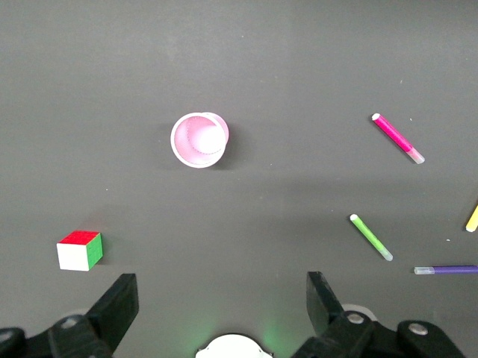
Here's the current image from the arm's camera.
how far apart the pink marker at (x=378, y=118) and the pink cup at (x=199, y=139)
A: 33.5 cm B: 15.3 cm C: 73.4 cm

A

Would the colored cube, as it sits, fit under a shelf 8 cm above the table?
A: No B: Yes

B

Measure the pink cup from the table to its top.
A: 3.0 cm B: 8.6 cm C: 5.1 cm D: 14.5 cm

B

